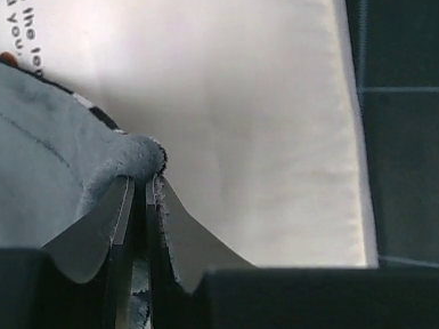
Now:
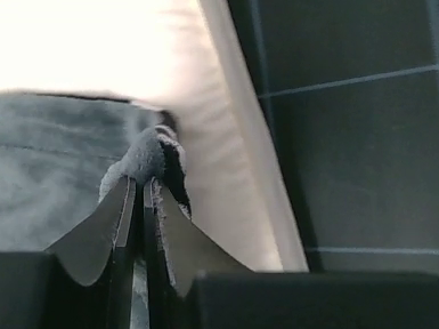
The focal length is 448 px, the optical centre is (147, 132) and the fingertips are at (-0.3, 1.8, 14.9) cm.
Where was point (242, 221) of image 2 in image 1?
[325, 224]
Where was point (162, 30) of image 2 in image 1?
[274, 2]
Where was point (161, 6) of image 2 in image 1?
out of view
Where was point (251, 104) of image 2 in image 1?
[355, 99]
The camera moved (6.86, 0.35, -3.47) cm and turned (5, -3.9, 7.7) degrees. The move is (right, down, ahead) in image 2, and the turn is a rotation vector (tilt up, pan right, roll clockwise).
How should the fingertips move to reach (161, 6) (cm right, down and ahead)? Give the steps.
Match in image 1: out of view, so can't triangulate
Depth ~ 26.9 cm
Right of the camera = (x - centre x) * depth / focal length = (161 - 147) * 26.9 / 448 = 0.8 cm
Down from the camera = (y - centre y) * depth / focal length = (6 - 132) * 26.9 / 448 = -7.6 cm
Offset = (right, down, depth) - fingertips = (0.8, -7.6, 26.9) - (-0.3, 1.8, 14.9) = (1.1, -9.4, 12.0) cm
Between the fingers? no
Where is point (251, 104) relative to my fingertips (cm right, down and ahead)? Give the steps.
Match in image 1: (355, 99)
Lens distortion: small
Without the rotation = (355, 99) rotated by (-5, 3.9, -7.7) degrees = (388, 107)
Parallax in x = 388 - 251 = 137 px
Pixels from centre = 388 - 147 = 241 px
Depth = (focal length * move right - pixels from centre * move ahead) / parallax = (448 * 6.86 - 241 * (-3.47)) / 137 = (3073.28 - (-836.27)) / 137 = 3909.55 / 137 = 28.5 cm
Right of the camera = (x - centre x) * depth / focal length = (251 - 147) * 28.5 / 448 = 6.6 cm
Down from the camera = (y - centre y) * depth / focal length = (104 - 132) * 28.5 / 448 = -1.8 cm
Offset = (right, down, depth) - fingertips = (6.6, -1.8, 28.5) - (-0.3, 1.8, 14.9) = (6.9, -3.6, 13.6) cm
Between the fingers? no
